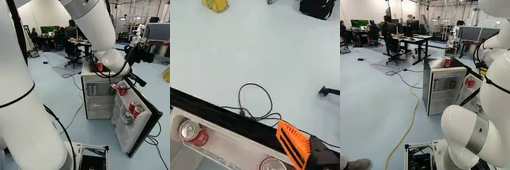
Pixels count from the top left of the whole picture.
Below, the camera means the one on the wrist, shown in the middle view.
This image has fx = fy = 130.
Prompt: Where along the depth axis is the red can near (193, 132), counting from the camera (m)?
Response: 0.31 m

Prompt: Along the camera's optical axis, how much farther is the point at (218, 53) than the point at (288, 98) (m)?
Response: 0.24 m

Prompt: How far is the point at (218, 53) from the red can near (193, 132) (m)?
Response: 1.28 m

